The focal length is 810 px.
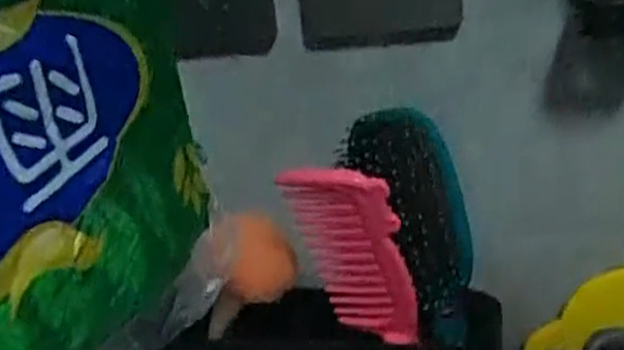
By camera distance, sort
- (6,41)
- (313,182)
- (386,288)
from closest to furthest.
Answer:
(6,41), (313,182), (386,288)

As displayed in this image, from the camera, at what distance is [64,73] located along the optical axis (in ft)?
1.022

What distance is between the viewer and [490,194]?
463 mm

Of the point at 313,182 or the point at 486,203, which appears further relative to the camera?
the point at 486,203

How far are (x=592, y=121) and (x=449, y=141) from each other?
7.5 centimetres

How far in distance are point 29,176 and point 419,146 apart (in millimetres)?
214

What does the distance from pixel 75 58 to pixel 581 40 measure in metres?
0.231

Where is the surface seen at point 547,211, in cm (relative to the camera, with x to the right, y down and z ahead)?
(13.6, 2.1, 47.6)

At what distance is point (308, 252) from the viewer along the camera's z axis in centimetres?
43.3

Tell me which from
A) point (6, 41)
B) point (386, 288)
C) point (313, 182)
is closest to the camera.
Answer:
point (6, 41)

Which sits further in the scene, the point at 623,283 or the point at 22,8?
the point at 623,283

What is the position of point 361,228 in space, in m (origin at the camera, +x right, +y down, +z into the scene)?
(0.024, 0.027, 0.408)

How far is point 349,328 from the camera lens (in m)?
0.459

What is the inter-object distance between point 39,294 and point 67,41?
0.319 ft

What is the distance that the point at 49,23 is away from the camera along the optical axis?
0.305 metres

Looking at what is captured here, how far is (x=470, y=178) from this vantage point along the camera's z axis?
456 millimetres

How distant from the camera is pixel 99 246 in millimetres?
325

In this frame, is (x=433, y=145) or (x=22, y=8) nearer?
(x=22, y=8)

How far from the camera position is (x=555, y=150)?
44.5 cm

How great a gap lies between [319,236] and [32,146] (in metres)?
0.168

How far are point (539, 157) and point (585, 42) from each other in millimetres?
80

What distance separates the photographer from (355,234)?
41.2 centimetres

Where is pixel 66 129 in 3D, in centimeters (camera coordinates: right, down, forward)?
(-9.6, -1.8, 31.7)
